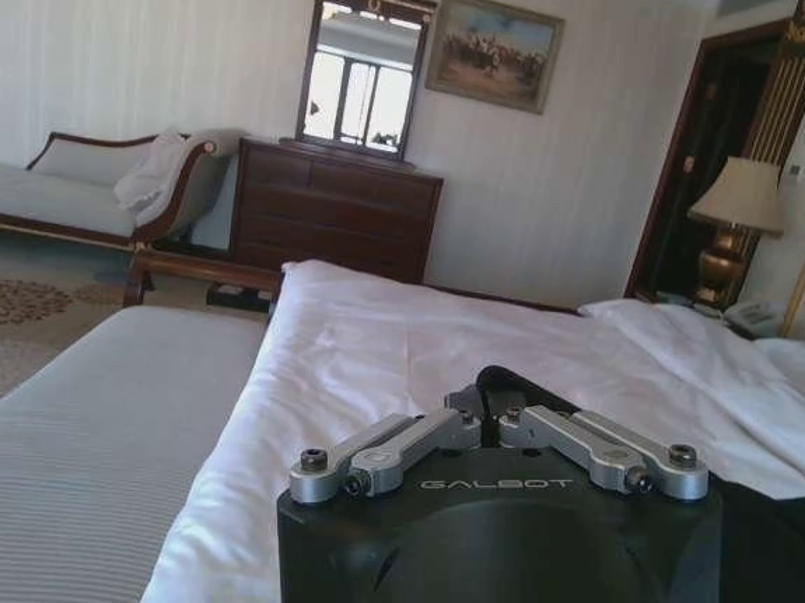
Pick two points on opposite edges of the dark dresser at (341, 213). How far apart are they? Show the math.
Real size ≈ 113.3 cm
Opposite edges: (236, 201), (433, 225)
Apparent size = √((433 - 236)² + (225 - 201)²) = 198 px
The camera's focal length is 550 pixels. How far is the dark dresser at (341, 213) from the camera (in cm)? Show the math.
Distance from the camera = focal length · real size / apparent size = 550 · 113.3 / 198 = 314.7 cm
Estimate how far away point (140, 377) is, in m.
1.277
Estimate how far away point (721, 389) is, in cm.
142.4
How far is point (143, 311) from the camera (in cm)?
162.4
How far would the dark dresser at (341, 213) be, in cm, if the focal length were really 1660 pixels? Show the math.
Distance from the camera = focal length · real size / apparent size = 1660 · 113.3 / 198 = 949.9 cm
